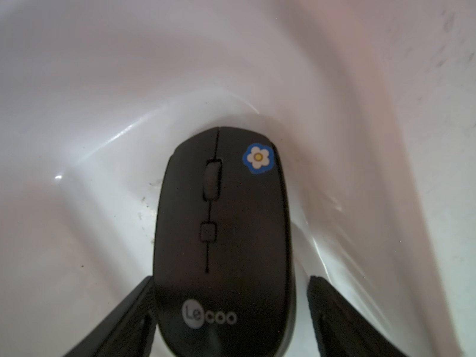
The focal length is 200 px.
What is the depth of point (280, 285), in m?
0.07
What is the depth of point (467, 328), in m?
0.12
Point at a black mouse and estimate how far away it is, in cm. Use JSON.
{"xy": [250, 317], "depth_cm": 6.7}
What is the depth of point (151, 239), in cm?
11.9
